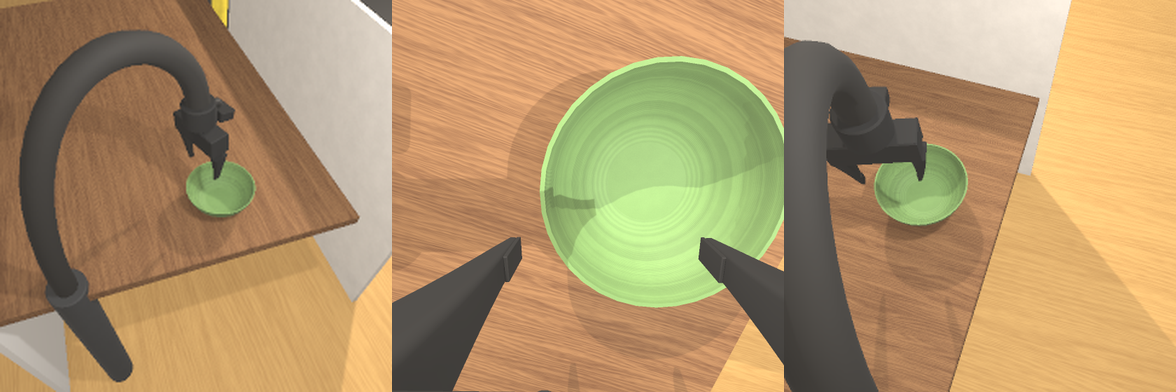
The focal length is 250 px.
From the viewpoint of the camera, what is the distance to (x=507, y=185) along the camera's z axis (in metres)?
0.22

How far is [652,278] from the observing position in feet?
0.68

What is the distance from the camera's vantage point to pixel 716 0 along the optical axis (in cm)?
19.8

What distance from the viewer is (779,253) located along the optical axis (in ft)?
0.81

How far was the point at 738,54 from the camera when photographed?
20.6 centimetres

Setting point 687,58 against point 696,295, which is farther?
point 696,295

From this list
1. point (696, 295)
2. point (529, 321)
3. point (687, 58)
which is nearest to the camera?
point (687, 58)

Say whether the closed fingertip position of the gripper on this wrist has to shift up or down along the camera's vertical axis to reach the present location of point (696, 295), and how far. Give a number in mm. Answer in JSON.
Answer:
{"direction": "down", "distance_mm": 47}

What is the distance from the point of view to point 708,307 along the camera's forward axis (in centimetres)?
25.5

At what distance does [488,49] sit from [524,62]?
29 millimetres

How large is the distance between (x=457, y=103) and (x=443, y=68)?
0.03 metres

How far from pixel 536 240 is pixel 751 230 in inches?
7.01

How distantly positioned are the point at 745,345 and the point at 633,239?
1.19 metres

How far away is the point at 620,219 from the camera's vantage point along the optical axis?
22.7 cm

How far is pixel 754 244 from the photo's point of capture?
0.19 m

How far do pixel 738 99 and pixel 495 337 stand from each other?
0.966ft

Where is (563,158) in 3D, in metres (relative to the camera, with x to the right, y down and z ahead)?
(-0.018, -0.027, 0.185)

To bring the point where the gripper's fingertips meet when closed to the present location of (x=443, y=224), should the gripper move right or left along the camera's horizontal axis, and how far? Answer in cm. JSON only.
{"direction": "left", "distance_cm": 14.1}

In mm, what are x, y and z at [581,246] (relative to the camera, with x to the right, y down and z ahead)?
(-5, 40, 201)

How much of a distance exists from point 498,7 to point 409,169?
149mm

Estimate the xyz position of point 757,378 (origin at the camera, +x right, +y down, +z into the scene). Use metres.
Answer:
(0.734, 0.791, 1.099)

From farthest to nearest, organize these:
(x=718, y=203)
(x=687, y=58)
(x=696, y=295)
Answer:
(x=718, y=203), (x=696, y=295), (x=687, y=58)

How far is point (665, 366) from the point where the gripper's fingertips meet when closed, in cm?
21.8

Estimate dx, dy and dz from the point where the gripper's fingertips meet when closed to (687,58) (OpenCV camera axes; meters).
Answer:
(0.048, -0.110, 0.022)

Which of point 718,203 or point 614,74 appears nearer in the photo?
point 614,74

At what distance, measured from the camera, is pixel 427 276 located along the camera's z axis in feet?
0.78
